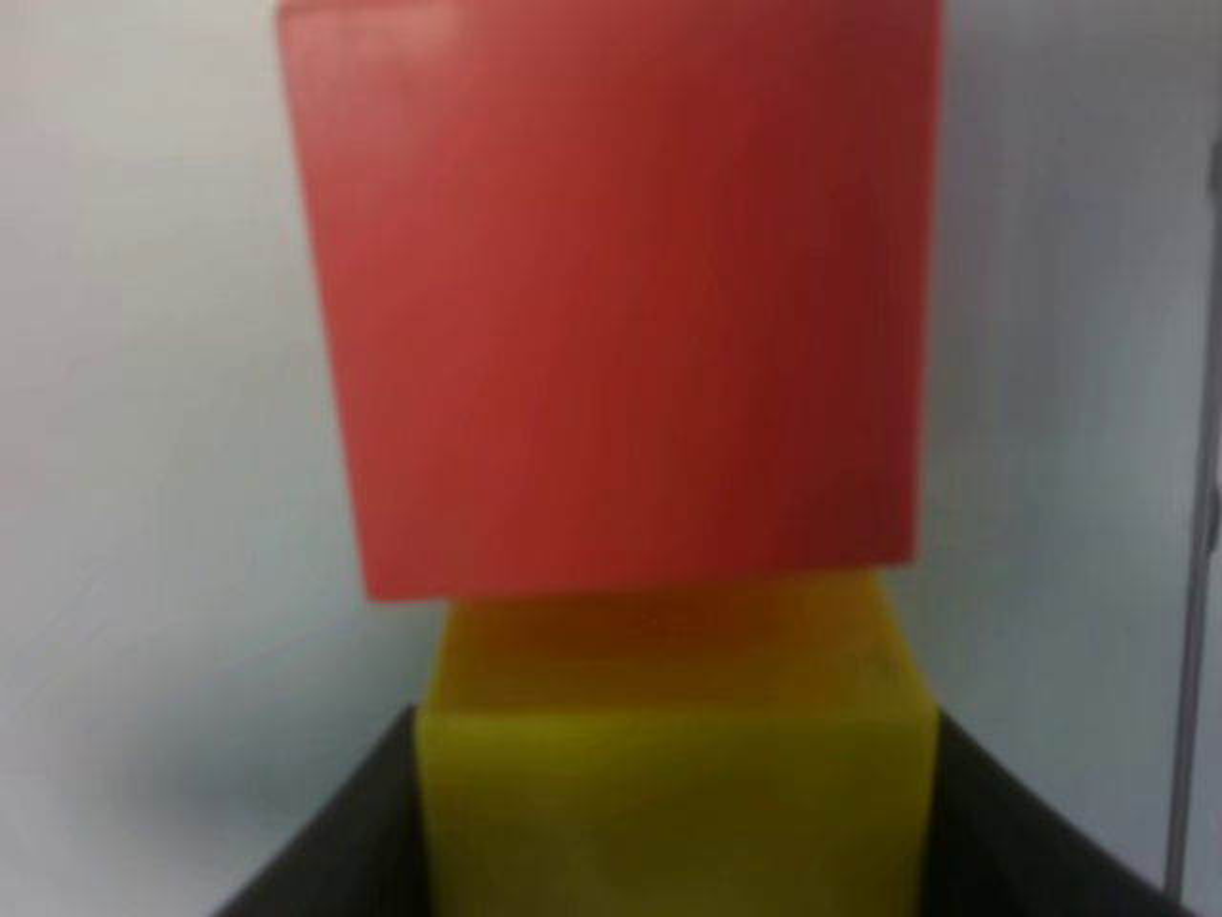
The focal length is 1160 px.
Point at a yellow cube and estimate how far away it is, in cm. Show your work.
Pixel: (678, 726)
Opposite edges: (417, 745), (934, 745)
Size in pixels = 934 - 417 = 517 px
Physical size: about 4.1 cm
Distance from the camera = focal length * physical size / size in pixels = 1160 * 4.1 / 517 = 9.2 cm
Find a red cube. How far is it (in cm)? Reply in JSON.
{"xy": [611, 287], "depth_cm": 8.0}
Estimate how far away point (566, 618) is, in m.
0.102
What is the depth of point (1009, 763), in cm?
13.7
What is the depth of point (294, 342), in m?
0.115
